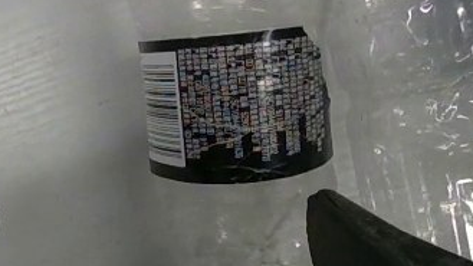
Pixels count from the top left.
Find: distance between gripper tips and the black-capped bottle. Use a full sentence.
From the fingertips, the distance to the black-capped bottle comes to 36mm.
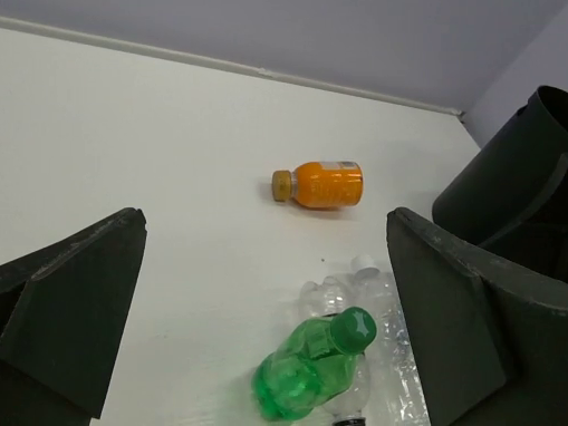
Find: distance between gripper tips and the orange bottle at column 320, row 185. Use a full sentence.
From the fingertips, the distance to the orange bottle at column 320, row 185 comes to 423mm.
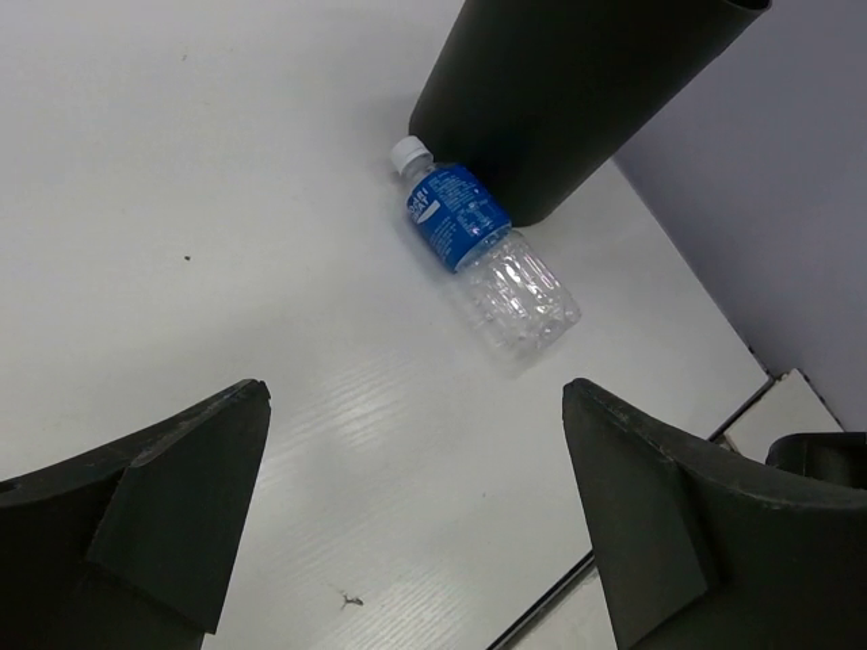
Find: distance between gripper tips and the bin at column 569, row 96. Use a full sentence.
From the fingertips, the distance to the bin at column 569, row 96 comes to 312mm.
